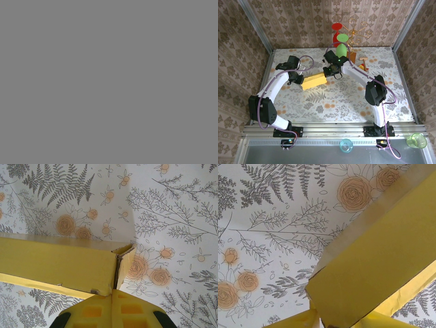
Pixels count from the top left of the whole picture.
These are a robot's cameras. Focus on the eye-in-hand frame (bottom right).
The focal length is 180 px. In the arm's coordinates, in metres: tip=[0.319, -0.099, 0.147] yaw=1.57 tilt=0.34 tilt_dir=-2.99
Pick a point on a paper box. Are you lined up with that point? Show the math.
Paper box: at (393, 246)
Where the gripper would land: (337, 317)
Error right in the image ≈ 0.025 m
Error up in the image ≈ 0.037 m
Image right, in the arm's axes = (cos(yaw), sin(yaw)) = (cos(1.57), sin(1.57)) = (0.001, 1.000)
Image up, in the arm's axes = (-sin(yaw), cos(yaw)) = (-1.000, 0.001)
Move = error right × image right + error up × image up = 0.025 × (0.001, 1.000) + 0.037 × (-1.000, 0.001) = (-0.037, 0.025) m
Goal = tip + move = (0.319, -0.099) + (-0.037, 0.025) = (0.282, -0.074) m
Length of the move = √((-0.037)² + 0.025²) = 0.045 m
Lined up (within 0.02 m)? 0.045 ≥ 0.02, so no
